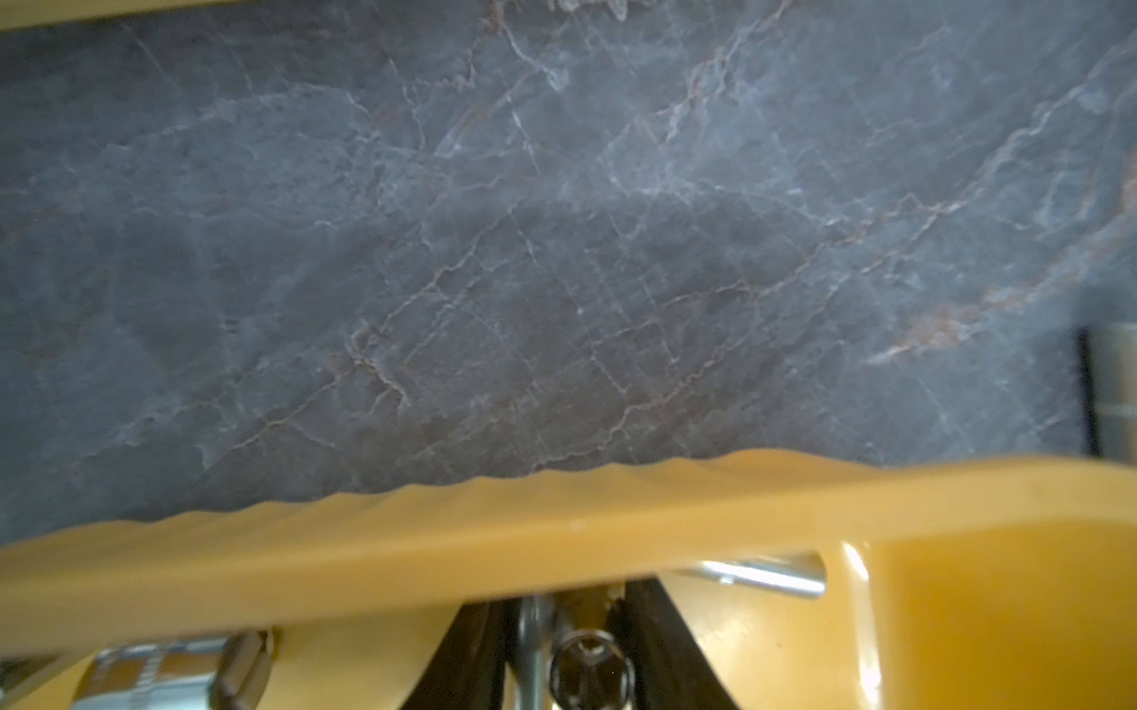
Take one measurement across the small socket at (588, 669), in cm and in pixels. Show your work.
Physical span: about 1.5 cm
Edge pixels: (550, 669), (633, 669)
Span in the image = 633 - 550 = 83 px
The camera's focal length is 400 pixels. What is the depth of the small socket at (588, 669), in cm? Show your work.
Depth = focal length * physical span / span in the image = 400 * 1.5 / 83 = 7.2 cm
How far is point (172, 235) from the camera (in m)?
0.096
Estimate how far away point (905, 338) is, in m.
0.113
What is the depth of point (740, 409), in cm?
10.8
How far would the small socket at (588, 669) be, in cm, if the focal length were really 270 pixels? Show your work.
Depth = focal length * physical span / span in the image = 270 * 1.5 / 83 = 4.9 cm
